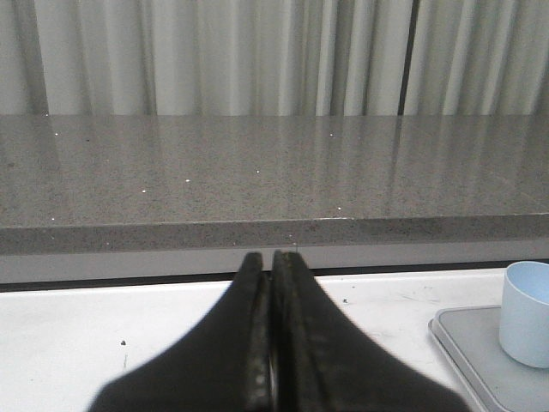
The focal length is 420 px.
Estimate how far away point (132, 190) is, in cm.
66.8
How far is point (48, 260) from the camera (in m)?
0.578
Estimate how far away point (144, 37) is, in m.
1.137
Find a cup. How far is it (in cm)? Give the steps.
Position in the image: (525, 300)
Edge pixels: (524, 262), (524, 363)
Size in the image = 363 - 262 = 101 px
Real size ≈ 9.8 cm
Distance = focal length · real size / size in the image = 420 · 9.8 / 101 = 40.8 cm
